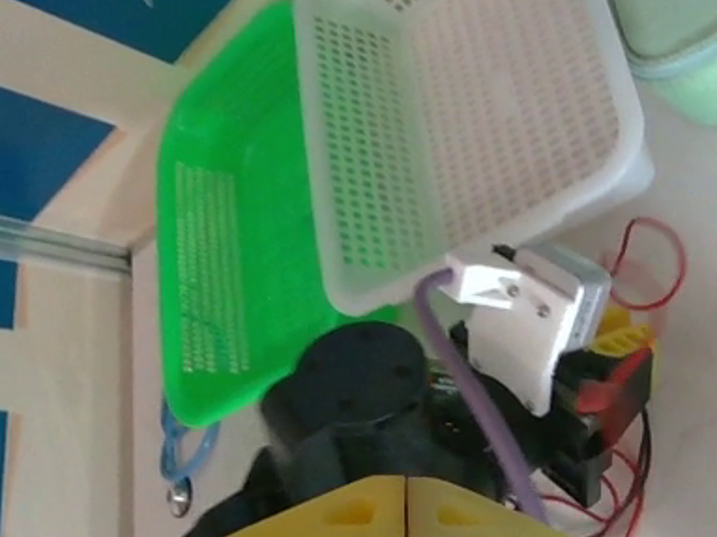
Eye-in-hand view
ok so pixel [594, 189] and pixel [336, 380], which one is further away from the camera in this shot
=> pixel [594, 189]
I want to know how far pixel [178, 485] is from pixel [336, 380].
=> about 604 millimetres
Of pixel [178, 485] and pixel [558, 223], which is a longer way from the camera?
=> pixel [178, 485]
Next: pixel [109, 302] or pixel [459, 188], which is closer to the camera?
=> pixel [459, 188]
